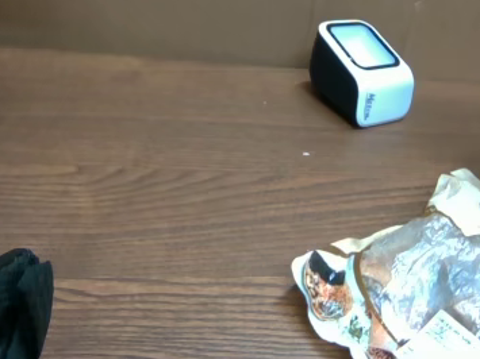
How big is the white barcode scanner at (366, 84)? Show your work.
True size ≈ 14.5 cm
Endpoints: (318, 29), (398, 119)
Apparent size = √((398 - 318)² + (119 - 29)²) = 120 px
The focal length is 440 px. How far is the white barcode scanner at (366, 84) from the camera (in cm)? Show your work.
Depth = focal length × true size / apparent size = 440 × 14.5 / 120 = 53.2 cm
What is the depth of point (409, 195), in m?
0.413
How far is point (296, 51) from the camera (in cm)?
63.8
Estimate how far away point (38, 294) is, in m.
0.094
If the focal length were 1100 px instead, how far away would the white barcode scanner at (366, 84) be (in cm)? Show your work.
Depth = focal length × true size / apparent size = 1100 × 14.5 / 120 = 132.9 cm
